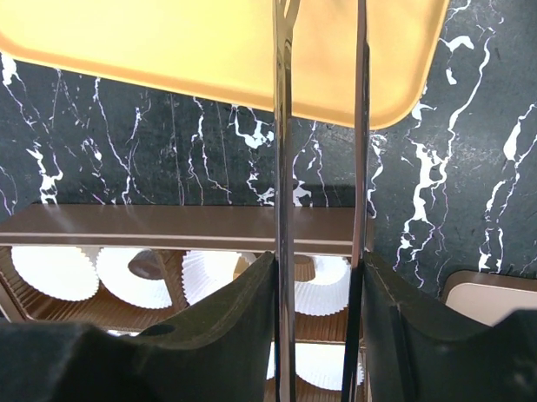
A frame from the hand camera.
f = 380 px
<question>how much left or right till im lined up with the yellow tray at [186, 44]
(Unit: centimeters) Digits only. Use signs: + is right.</question>
<answer>-8.8</answer>
<question>How far is the yellow tray beyond where the jaws currently end, along the gripper axis (centimeters)? Digits only.</question>
<answer>16.5</answer>
